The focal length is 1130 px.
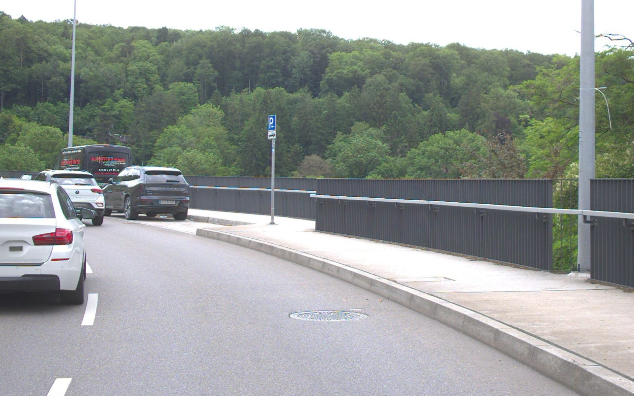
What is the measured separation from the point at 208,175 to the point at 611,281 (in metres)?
31.5

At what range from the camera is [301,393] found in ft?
26.6

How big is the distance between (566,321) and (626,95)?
14394mm

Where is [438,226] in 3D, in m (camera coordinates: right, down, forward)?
(2.29, 0.60, 21.03)

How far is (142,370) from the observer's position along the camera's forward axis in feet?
29.5

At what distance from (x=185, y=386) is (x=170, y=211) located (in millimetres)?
28826

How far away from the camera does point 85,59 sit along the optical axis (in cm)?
5669

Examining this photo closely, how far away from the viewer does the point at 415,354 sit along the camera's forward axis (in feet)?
31.9

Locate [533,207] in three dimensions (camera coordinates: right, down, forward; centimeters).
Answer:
(323, 19, 1672)

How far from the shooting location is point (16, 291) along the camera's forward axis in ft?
37.9

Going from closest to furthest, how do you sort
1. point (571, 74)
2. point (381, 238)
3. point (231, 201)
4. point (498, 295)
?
1. point (498, 295)
2. point (381, 238)
3. point (571, 74)
4. point (231, 201)

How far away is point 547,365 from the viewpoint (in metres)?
8.69

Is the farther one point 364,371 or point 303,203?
point 303,203

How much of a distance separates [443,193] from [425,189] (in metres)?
0.96

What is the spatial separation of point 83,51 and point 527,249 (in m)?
43.1

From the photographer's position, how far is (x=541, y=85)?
2406 cm

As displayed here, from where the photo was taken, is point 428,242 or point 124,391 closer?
point 124,391

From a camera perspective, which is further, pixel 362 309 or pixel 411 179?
pixel 411 179

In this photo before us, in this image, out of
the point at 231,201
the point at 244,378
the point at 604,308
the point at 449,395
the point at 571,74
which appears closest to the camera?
the point at 449,395

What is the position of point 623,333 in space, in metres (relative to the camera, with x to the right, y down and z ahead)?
(2.68, 1.20, 9.81)

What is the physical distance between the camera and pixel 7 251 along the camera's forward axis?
11594 millimetres

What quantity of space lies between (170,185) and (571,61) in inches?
620

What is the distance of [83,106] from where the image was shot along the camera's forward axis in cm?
5653
